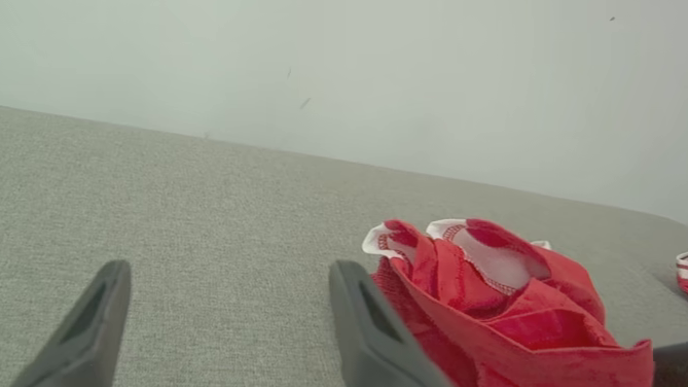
What's the distance from my viewpoint to the point at x=595, y=37 in m? Format: JSON
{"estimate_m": 0.765}
For this image, is the point at x=146, y=24 less than 1.2 meters away from the camera? Format: JSON
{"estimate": true}
Determine whether the point at x=191, y=146 is positioned farther from the camera than the point at x=661, y=283. Format: JSON
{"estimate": false}
What depth would a depth sensor at the camera report for the point at x=687, y=145 in m? Format: JSON
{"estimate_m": 0.919}
Is the camera more than 2 meters away from the point at x=577, y=171? Format: JSON
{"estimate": false}
How far back from the lens is the point at x=259, y=309 in m? Format: JSON
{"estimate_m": 0.275}
Work out how far the point at x=191, y=146 is from the point at x=259, y=309. Report lengths in m. Format: JSON
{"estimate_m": 0.212}
